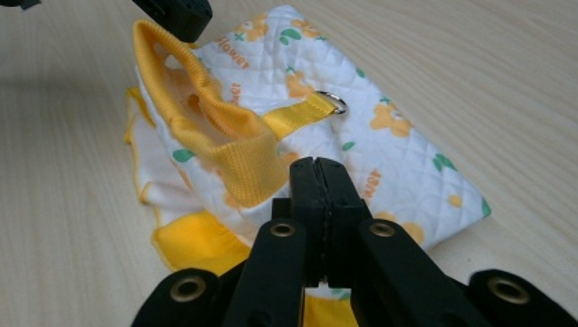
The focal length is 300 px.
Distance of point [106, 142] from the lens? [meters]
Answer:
That's 0.225 meters.
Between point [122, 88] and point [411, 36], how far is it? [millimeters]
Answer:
They're about 246 millimeters apart.
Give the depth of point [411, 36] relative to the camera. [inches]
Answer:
The depth is 9.7 inches.
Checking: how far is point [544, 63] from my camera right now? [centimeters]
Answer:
About 21.9 centimeters.
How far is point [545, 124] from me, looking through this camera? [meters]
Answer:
0.195 meters from the camera.
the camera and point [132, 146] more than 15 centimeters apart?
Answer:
yes
